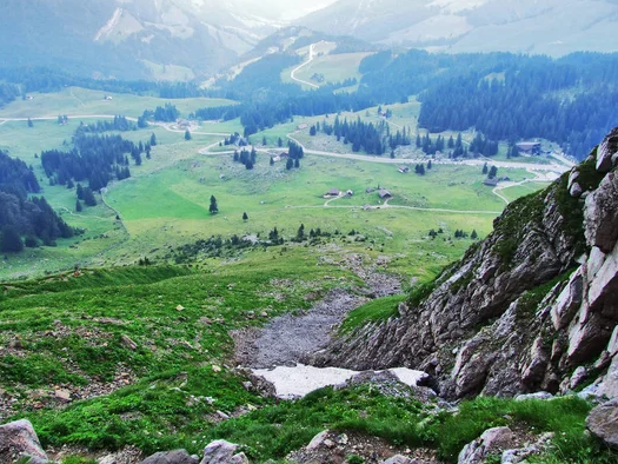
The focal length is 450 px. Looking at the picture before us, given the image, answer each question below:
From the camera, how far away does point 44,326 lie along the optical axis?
3144 cm

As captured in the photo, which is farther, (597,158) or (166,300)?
(166,300)

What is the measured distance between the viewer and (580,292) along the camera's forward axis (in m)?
20.9

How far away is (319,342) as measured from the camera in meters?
47.2

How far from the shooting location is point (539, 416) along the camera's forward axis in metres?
14.1

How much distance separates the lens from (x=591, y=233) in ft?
71.8

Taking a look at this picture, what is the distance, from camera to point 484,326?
90.3 ft

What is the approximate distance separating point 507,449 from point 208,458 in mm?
9754

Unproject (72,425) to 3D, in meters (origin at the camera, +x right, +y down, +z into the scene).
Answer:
(-9.96, 8.15, 18.82)

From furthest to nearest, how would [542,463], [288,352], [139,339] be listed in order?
1. [288,352]
2. [139,339]
3. [542,463]

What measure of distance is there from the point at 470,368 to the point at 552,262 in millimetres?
7762

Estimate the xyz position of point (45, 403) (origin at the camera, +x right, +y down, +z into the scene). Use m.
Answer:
(-13.92, 9.04, 23.55)

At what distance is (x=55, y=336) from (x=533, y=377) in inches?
1134

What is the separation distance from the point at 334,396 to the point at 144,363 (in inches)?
611

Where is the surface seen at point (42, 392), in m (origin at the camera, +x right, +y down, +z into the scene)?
(-14.48, 8.75, 24.28)

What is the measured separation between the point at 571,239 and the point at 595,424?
55.9 ft

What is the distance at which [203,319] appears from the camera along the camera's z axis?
146ft

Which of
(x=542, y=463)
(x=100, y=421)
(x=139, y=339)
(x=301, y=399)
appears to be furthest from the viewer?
(x=139, y=339)

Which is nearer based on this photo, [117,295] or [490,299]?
[490,299]

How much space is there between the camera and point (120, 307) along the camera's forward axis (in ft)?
140

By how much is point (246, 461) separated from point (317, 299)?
45144 mm

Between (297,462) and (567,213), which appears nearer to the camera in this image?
(297,462)

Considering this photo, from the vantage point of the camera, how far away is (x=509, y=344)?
78.6 feet
